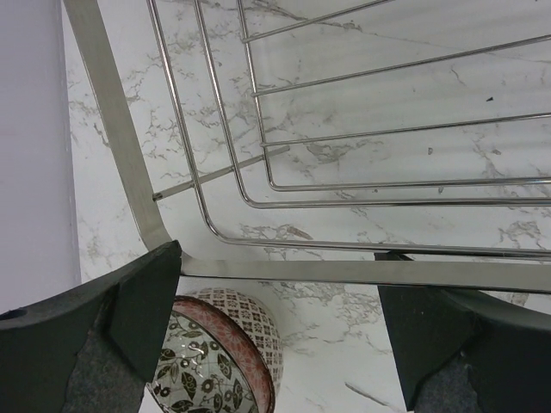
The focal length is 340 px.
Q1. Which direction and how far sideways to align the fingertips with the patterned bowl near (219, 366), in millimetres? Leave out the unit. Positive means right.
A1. -49

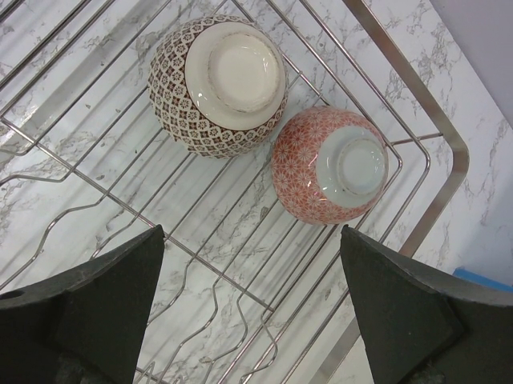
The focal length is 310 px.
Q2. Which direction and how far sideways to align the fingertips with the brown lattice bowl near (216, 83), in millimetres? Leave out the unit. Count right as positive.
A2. -22

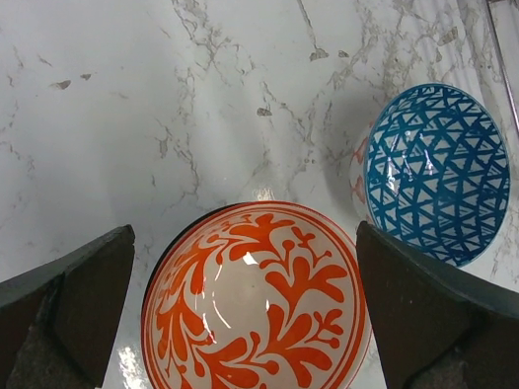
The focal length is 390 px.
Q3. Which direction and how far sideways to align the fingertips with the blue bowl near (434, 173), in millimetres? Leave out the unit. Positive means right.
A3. 142

